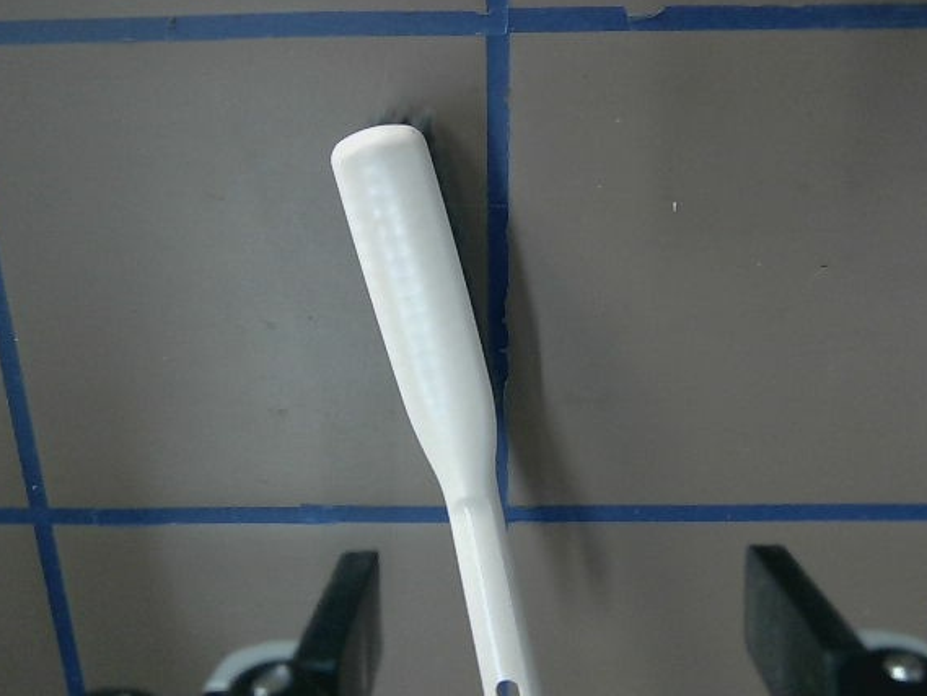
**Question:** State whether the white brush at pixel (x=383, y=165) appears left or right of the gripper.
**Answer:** Left

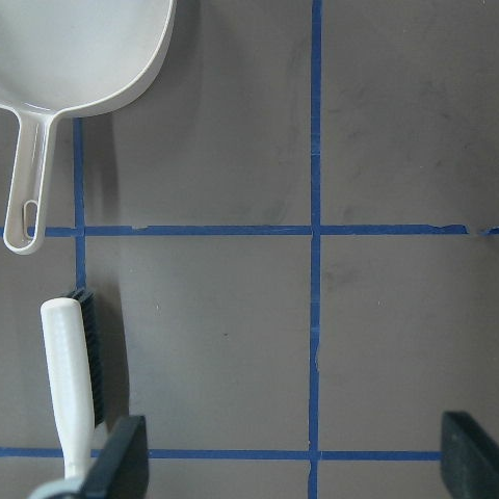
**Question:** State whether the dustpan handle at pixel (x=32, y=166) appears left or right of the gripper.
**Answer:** Left

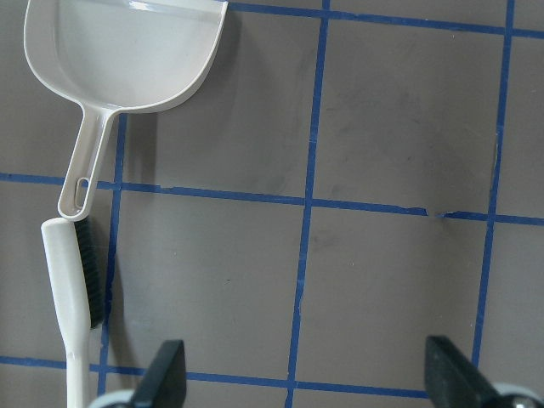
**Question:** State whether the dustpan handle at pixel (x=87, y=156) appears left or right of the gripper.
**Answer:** Left

